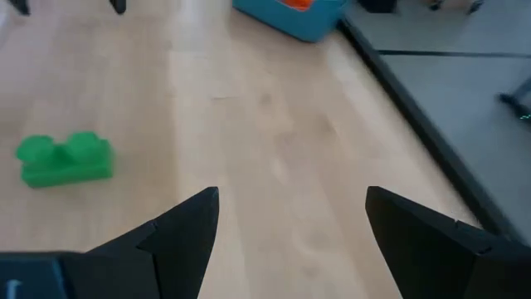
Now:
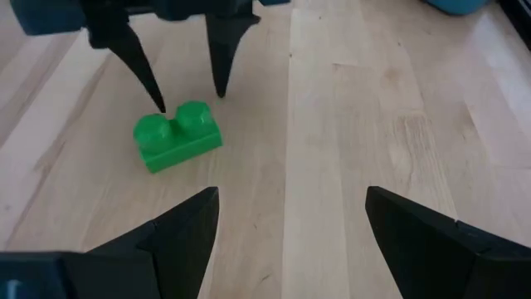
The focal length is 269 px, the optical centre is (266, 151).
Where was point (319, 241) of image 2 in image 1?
[220, 264]
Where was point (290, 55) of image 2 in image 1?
[171, 95]
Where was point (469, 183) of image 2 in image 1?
[337, 179]
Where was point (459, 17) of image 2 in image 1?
[312, 44]
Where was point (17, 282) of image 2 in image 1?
on the gripper
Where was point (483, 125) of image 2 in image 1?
[341, 130]
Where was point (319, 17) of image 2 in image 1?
[196, 56]
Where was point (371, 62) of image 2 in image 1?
[247, 91]
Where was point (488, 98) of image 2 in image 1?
[342, 107]
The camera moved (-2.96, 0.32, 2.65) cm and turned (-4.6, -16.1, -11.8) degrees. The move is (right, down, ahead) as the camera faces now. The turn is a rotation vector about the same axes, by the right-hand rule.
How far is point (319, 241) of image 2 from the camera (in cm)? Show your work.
In image 1: (220, 264)
Lens distortion: small
Without the rotation = (220, 264) rotated by (4.6, 16.1, 11.8) degrees = (277, 234)
Shift in x = 277 - 319 = -42 px
Pixels from centre = 277 - 266 = 11 px
Depth = (focal length × move right - pixels from centre × move ahead) / shift = (269 × (-2.96) - 11 × 2.65) / (-42) = (-796.24 - 29.15) / (-42) = -825.39 / (-42) = 19.7 cm
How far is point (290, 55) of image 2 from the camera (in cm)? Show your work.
In image 1: (171, 95)
Lens distortion: small
Without the rotation = (171, 95) rotated by (4.6, 16.1, 11.8) degrees = (264, 65)
Shift in x = 264 - 290 = -26 px
Pixels from centre = 264 - 266 = -2 px
Depth = (focal length × move right - pixels from centre × move ahead) / shift = (269 × (-2.96) - (-2) × 2.65) / (-26) = (-796.24 - (-5.3)) / (-26) = -790.94 / (-26) = 30.4 cm
